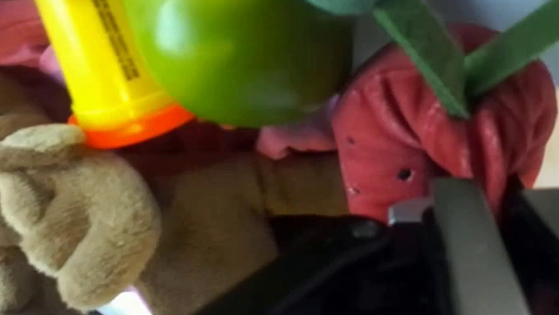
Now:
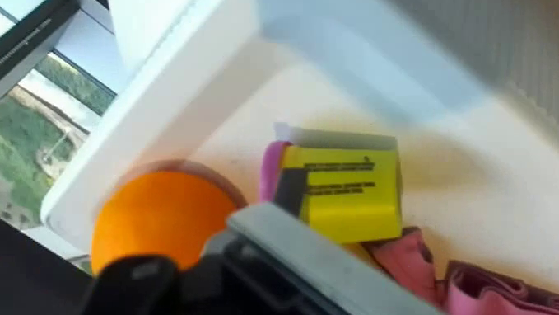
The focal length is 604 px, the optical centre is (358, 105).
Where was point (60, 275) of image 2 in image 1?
out of view
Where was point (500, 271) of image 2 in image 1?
hidden
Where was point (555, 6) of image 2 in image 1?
out of view
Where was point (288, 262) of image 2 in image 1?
on the gripper
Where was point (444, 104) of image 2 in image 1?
out of view
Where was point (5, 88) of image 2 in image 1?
out of view
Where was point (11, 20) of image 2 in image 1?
out of view
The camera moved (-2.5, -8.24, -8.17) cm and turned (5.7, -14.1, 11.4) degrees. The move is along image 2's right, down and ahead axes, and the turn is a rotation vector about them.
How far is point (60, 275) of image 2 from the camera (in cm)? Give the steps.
In image 1: out of view, so can't triangulate
Depth ≈ 103.8 cm
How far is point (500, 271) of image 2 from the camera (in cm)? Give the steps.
In image 1: hidden, so can't triangulate
Depth ≈ 30.8 cm
